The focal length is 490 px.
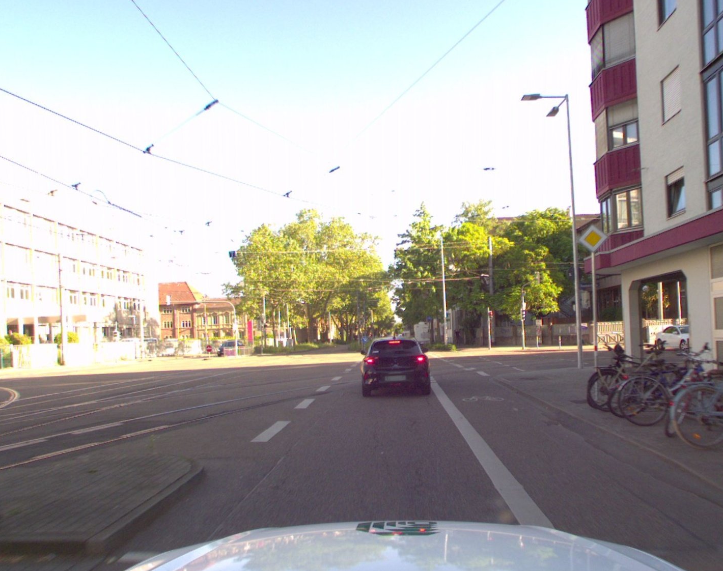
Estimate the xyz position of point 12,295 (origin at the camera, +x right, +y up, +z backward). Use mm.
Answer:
(-43133, -1541, -64368)

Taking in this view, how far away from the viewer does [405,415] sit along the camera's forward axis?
8.95 m

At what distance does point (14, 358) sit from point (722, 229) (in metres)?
49.2

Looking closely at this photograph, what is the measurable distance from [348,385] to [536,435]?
27.6 feet

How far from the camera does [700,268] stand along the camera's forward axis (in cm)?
1256

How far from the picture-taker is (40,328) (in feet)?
225

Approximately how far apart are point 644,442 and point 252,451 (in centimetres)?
500

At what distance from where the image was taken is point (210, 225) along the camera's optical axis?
16835 millimetres

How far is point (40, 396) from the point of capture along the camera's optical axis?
55.3 ft

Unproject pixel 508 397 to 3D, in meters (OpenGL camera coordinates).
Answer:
(3.37, -2.52, -10.83)

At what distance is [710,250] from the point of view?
12232 millimetres

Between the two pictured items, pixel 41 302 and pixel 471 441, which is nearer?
pixel 471 441

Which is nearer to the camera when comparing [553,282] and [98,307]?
[553,282]

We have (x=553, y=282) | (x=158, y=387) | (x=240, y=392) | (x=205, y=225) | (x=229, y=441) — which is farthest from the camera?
(x=553, y=282)

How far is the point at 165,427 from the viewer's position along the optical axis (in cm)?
883

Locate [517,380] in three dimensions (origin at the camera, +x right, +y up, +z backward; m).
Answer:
(4.39, -2.64, -13.37)

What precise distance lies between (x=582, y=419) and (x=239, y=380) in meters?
14.2

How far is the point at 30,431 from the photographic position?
9081 millimetres

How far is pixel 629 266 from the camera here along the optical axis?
16349mm

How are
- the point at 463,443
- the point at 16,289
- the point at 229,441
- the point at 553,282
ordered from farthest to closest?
the point at 16,289
the point at 553,282
the point at 229,441
the point at 463,443

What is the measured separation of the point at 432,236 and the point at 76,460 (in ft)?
140

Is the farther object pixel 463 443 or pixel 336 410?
pixel 336 410

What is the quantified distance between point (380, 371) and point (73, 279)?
3047 inches
